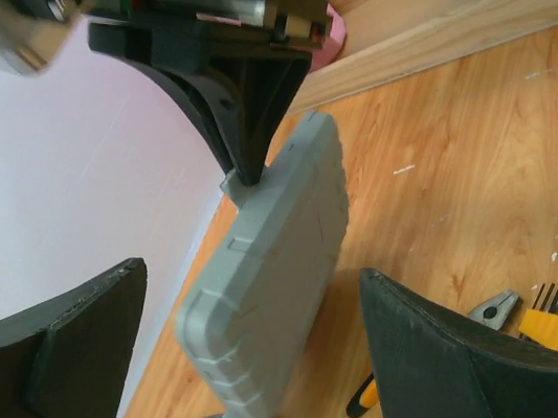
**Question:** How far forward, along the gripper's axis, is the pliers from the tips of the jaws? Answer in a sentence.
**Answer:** Moving straight along its axis, the tool tip reaches the level of the pliers after 56 mm.

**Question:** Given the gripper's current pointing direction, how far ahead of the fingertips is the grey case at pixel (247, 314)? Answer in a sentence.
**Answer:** The grey case at pixel (247, 314) lies ahead of the gripper tips, along the gripper axis, by 18 mm.

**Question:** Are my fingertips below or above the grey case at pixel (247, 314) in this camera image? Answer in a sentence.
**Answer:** The fingertips appear above the grey case at pixel (247, 314) in the camera image.

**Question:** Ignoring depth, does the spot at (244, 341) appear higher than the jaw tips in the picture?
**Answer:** No.

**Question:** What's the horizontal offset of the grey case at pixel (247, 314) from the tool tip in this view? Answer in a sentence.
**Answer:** The lateral shift required before the jaws line up with the grey case at pixel (247, 314) is 2 mm left.

